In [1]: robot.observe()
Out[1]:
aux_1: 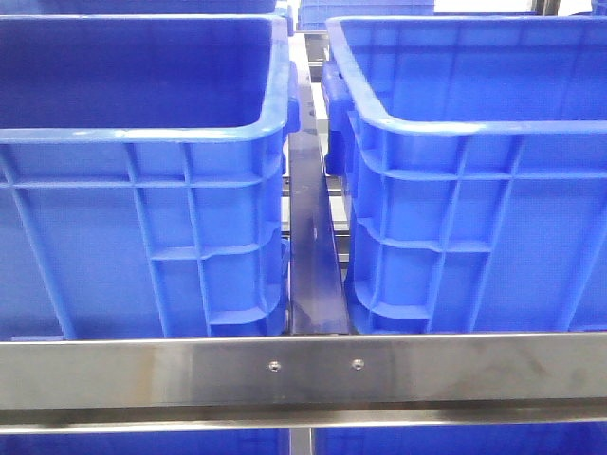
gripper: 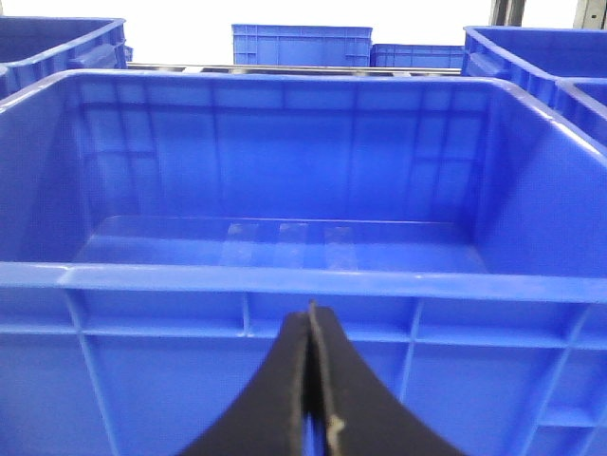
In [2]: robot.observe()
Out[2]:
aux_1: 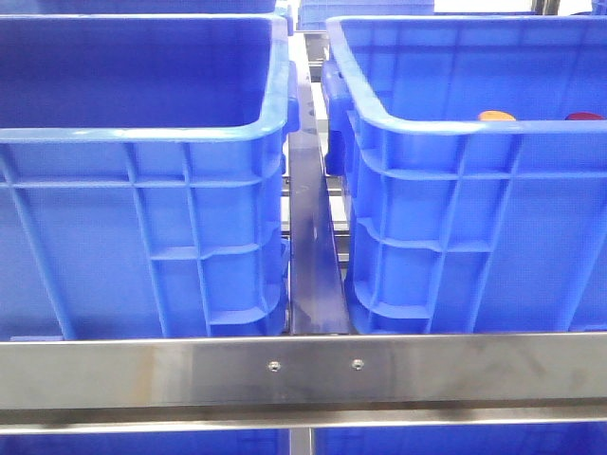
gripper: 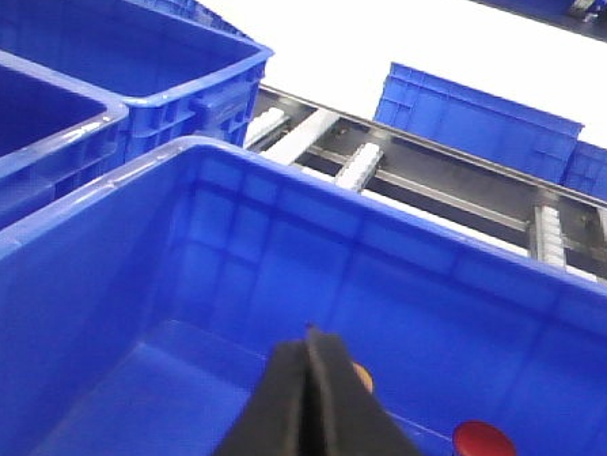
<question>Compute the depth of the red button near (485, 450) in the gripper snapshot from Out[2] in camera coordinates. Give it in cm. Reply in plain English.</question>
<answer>Close to 41.6 centimeters.</answer>
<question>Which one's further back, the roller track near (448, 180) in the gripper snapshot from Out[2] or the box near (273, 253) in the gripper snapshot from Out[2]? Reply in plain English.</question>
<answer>The roller track sits farther back.</answer>
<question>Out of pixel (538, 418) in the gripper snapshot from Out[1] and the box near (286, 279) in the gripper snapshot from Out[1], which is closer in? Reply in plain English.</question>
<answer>The box near (286, 279) in the gripper snapshot from Out[1] is closer.</answer>
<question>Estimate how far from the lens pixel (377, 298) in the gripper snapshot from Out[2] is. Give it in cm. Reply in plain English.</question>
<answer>Pixel (377, 298) in the gripper snapshot from Out[2] sits about 48.8 centimeters away.</answer>
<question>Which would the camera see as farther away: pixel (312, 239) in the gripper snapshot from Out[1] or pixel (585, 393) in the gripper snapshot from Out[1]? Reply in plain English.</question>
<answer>Farther: pixel (312, 239) in the gripper snapshot from Out[1]</answer>
